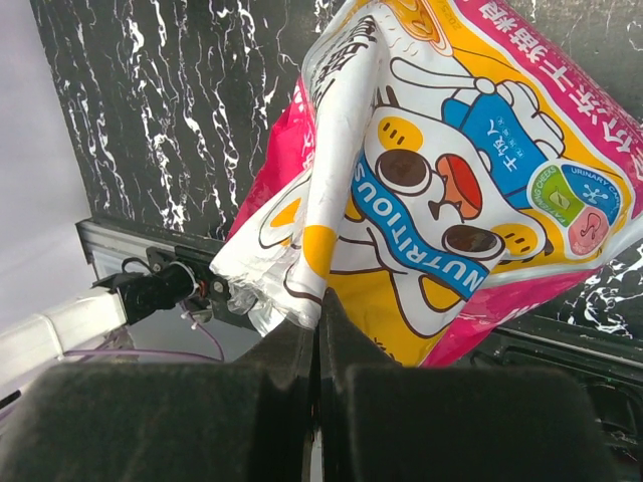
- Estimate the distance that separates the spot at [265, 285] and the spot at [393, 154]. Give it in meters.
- Approximately 0.08 meters.
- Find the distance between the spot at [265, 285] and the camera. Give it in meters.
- Approximately 0.12 meters.
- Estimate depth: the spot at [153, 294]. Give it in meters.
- Approximately 0.59 meters.
